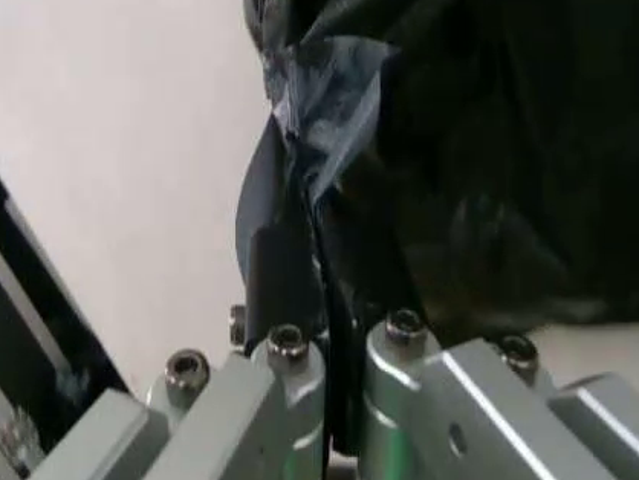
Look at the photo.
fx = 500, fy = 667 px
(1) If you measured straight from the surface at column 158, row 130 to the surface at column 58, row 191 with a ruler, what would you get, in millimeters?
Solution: Between the surface at column 158, row 130 and the surface at column 58, row 191, the distance is 248 mm.
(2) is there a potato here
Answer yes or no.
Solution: no
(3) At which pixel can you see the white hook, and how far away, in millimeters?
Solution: No white hook in view, so I can't say.
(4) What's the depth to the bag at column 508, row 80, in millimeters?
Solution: The depth at the bag at column 508, row 80 is 290 mm.
